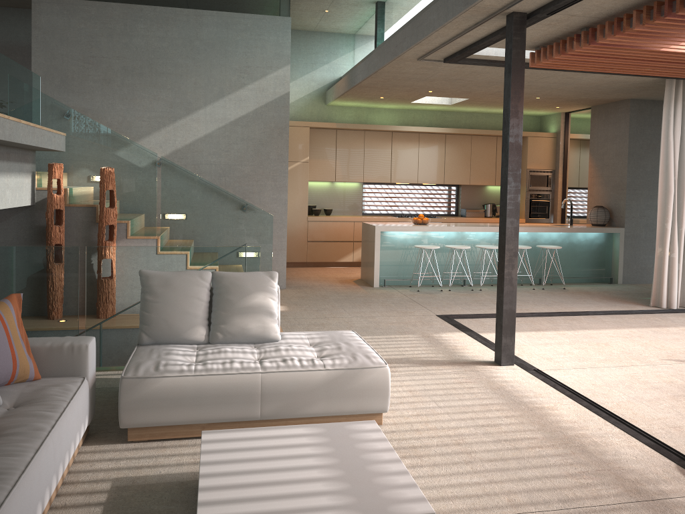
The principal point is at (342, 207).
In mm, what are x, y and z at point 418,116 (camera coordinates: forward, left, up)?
(11422, -1467, 1749)

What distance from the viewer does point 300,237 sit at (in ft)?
34.2

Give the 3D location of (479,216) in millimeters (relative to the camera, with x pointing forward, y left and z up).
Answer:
(11514, -2665, -178)

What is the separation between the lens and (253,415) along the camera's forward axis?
346cm

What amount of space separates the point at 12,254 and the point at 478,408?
11.7 feet

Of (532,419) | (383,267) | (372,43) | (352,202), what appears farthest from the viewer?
(352,202)

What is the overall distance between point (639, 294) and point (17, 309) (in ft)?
26.7

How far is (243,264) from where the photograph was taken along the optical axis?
4787 millimetres

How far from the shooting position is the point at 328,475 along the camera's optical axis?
2.55 meters

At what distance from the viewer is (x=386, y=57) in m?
7.07

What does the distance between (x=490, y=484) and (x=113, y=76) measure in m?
6.81

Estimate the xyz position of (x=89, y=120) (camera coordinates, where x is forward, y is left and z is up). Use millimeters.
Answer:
(6472, 2772, 954)

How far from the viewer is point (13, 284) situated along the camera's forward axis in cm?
444

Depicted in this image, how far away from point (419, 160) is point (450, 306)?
4245mm

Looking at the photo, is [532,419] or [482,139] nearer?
[532,419]

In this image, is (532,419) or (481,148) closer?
(532,419)

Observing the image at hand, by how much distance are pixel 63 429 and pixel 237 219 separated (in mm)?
4208

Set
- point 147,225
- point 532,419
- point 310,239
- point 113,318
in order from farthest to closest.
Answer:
point 310,239 → point 147,225 → point 113,318 → point 532,419

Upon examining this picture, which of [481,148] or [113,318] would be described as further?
[481,148]

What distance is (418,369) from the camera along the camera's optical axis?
190 inches

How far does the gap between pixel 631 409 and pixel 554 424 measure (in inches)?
29.1

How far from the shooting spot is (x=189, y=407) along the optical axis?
11.1 feet

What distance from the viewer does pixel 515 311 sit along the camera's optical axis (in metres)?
4.98
